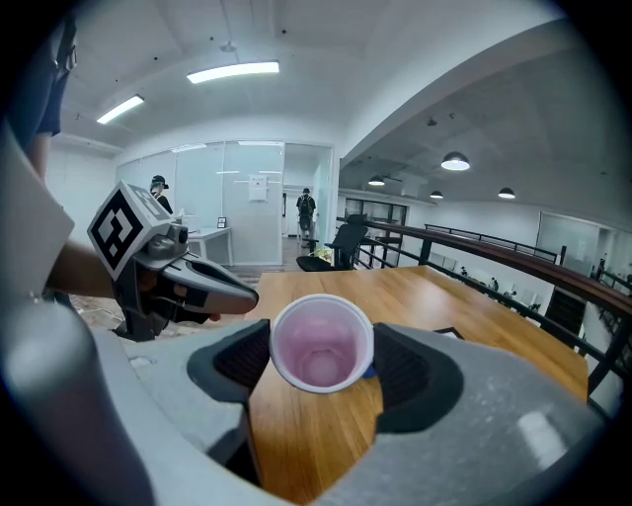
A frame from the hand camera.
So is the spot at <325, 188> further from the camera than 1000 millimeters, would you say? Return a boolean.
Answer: true
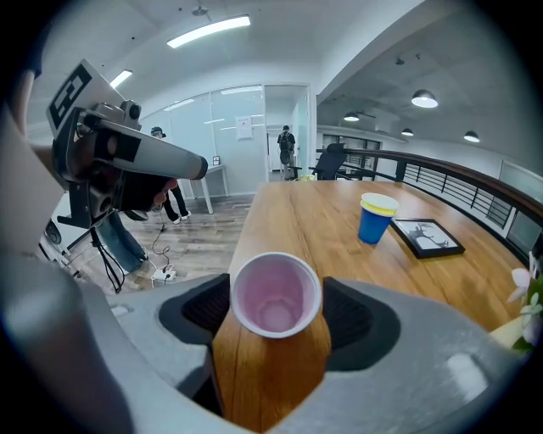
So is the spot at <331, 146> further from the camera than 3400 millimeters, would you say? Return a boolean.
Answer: false
